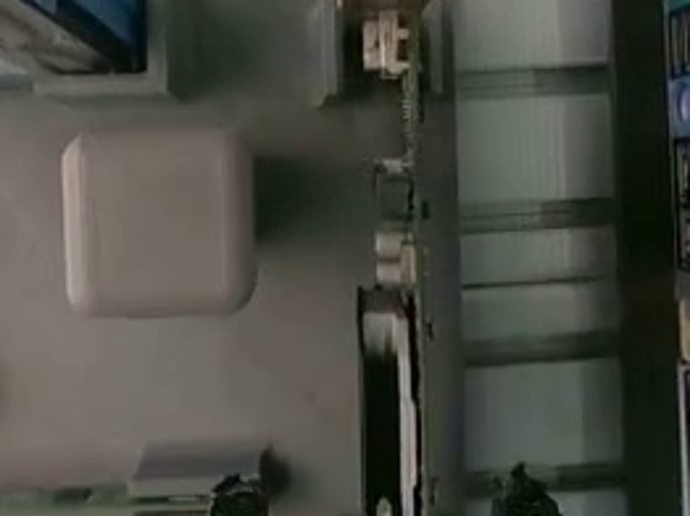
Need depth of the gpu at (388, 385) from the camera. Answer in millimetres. Estimated at 229 mm.
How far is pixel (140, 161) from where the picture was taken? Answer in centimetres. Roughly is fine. Around 16 cm.
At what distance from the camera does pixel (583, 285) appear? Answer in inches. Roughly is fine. Its depth is about 12 in.
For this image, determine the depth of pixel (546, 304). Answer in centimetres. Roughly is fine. 31 cm from the camera.
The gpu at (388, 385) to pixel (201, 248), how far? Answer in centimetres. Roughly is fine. Roughly 8 cm in a straight line.
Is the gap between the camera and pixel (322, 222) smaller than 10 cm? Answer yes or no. No
